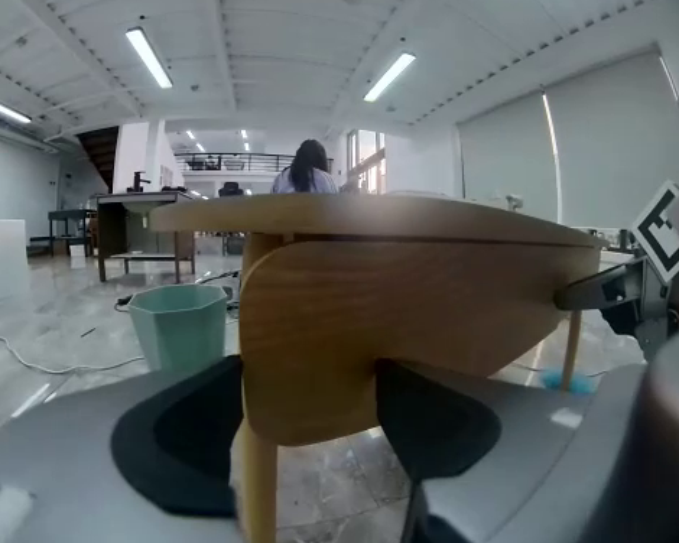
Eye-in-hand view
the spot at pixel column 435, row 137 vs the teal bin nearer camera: the teal bin
